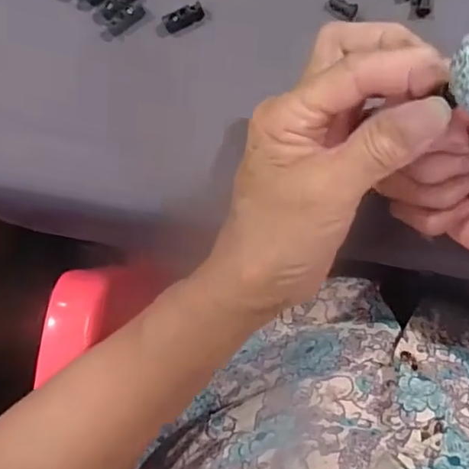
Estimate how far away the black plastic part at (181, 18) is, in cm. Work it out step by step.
Endpoints: (163, 28), (204, 8)
Real span ≈ 2.7 cm
Apparent span = sqrt((204 - 163)^2 + (28 - 8)^2) = 46 px
Focal length ≈ 530 px
Depth = focal length * real span / apparent span = 530 * 2.7 / 46 = 31.1 cm
